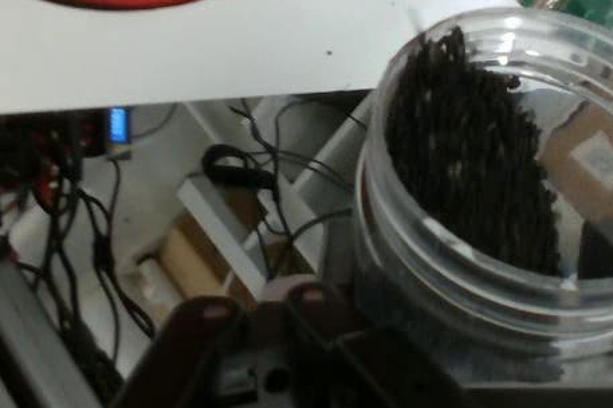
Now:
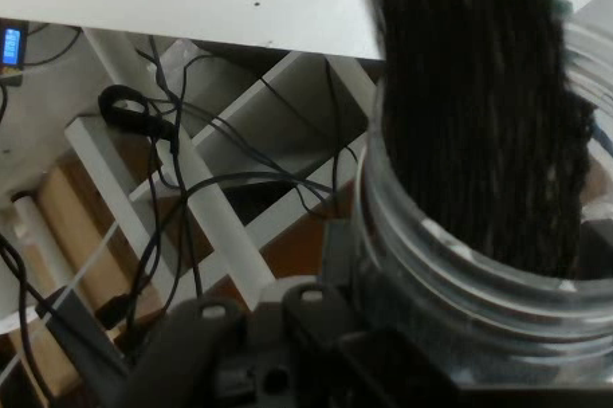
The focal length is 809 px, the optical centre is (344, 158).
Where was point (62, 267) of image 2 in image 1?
hidden
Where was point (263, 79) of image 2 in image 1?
[352, 117]
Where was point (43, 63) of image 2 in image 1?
[149, 134]
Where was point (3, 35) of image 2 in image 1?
[109, 115]
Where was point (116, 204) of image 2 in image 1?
[230, 254]
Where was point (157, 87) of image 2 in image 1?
[254, 141]
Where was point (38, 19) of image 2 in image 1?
[136, 102]
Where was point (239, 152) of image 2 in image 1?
[338, 189]
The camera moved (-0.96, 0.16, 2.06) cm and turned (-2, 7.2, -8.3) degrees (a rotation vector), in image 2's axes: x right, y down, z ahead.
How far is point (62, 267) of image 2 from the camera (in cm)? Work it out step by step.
Same point in image 1: hidden, so can't triangulate
Depth ≈ 165.9 cm
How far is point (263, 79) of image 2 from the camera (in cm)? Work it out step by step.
Same point in image 1: (352, 117)
Lens distortion: small
Corrected for the turn = (352, 117) rotated by (2, -7.2, 8.3) degrees = (258, 83)
Shift in x = 258 − 263 = -5 px, too small to triangulate
Depth ≈ 139.6 cm
